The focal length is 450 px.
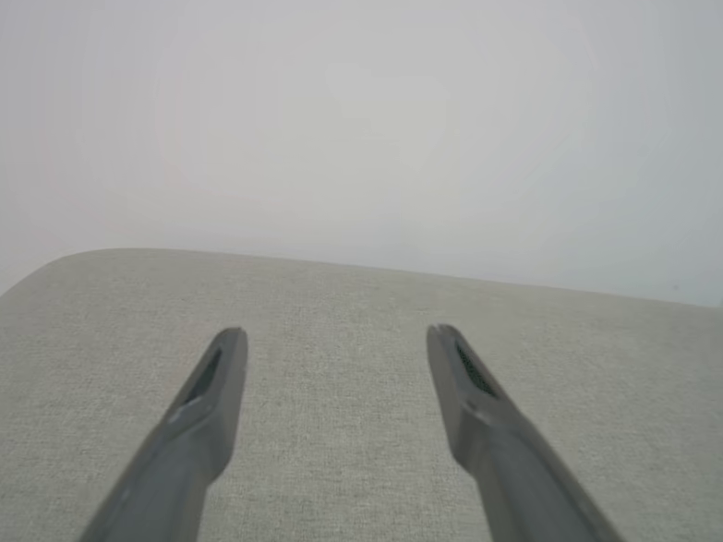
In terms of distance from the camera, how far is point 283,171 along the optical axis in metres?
0.634

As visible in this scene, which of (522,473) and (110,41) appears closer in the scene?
(522,473)

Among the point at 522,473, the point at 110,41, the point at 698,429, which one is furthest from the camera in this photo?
the point at 110,41

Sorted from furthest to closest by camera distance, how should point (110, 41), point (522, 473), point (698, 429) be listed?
point (110, 41) > point (698, 429) > point (522, 473)

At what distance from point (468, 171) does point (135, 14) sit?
1.558ft

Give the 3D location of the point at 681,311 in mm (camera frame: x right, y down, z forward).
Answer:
(359, 46, 520)

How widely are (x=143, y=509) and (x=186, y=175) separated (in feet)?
2.062

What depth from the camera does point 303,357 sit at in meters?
0.343

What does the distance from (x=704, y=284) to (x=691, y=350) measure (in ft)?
1.492

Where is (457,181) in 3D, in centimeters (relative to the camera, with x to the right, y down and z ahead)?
(13.6, -13.0, 66.0)

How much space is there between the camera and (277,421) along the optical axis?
0.285 meters

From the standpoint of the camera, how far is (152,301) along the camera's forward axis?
401 millimetres

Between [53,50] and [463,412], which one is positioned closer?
[463,412]

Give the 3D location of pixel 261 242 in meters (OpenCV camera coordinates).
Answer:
(-0.154, -0.044, 0.685)

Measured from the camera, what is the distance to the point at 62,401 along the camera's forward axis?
283 millimetres

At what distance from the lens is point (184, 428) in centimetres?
7.7

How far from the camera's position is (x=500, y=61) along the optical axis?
0.580 metres

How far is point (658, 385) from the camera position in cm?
37.1

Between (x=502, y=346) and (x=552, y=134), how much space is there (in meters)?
0.382

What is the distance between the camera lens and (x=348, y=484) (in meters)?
0.253

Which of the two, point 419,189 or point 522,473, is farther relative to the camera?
point 419,189

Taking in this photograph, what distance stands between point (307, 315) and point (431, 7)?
1.322 feet

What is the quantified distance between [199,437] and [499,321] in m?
0.384
